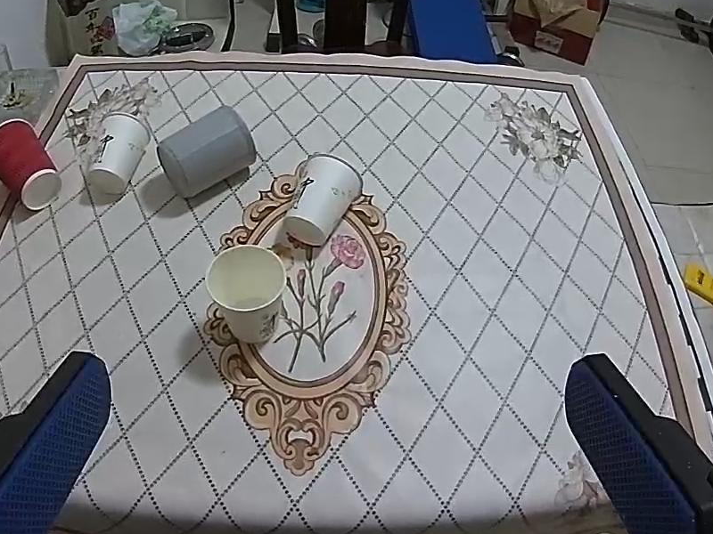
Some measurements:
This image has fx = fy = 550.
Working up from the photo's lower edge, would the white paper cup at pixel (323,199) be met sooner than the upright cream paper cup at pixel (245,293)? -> No
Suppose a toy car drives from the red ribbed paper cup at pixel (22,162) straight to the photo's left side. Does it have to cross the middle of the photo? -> No
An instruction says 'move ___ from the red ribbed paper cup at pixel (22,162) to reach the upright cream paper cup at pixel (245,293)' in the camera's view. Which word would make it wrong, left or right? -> Left
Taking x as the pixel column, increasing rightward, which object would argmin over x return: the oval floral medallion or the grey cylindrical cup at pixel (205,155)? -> The grey cylindrical cup
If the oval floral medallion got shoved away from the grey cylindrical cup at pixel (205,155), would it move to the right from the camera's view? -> Yes
